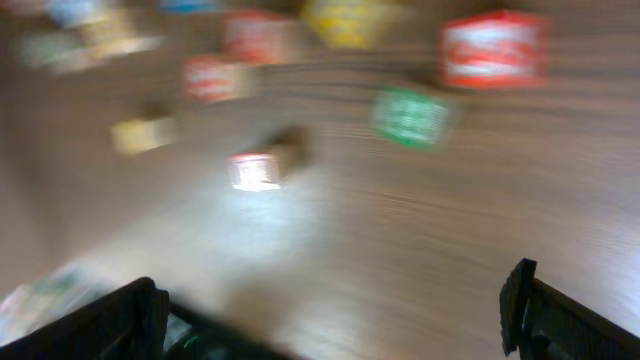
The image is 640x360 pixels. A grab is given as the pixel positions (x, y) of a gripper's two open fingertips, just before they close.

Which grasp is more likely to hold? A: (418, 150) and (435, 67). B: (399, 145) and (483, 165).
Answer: A

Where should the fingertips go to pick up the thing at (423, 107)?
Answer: [[384, 104], [468, 118]]

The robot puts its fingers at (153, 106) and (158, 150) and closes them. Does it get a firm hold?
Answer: Yes

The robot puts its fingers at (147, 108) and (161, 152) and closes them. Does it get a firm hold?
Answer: Yes

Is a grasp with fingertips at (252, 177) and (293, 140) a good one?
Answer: Yes

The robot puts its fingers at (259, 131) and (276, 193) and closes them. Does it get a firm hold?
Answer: Yes

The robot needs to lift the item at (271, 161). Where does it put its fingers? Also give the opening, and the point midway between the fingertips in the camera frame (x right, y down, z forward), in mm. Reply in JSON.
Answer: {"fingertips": [[264, 133], [282, 190]], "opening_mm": 54, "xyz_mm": [-39, -15, 288]}

